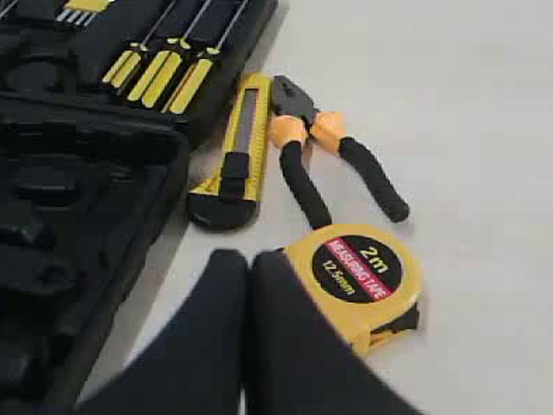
Distance to pixel (28,37) exceeds distance to the knife located at (238,156) by how much (inches)? Roughly is fine. Say it as you would aloud. Answer: four inches
Distance to pixel (3,45) exceeds distance to the tape measure located at (355,276) by how much (inches)? Roughly is fine. Say it as you would aloud. Answer: six inches
Distance to pixel (244,41) exceeds distance to pixel (4,321) by how much (inches)? Roughly is fine. Say it as you would aloud. Answer: six inches
Find the distance between pixel (401,227) and the camera. (Unit: inches) Roughly is fine. Say it as you would aloud. Answer: fourteen inches
Pixel (391,130) is less than 7 inches from camera, true? (Y/N) Answer: N
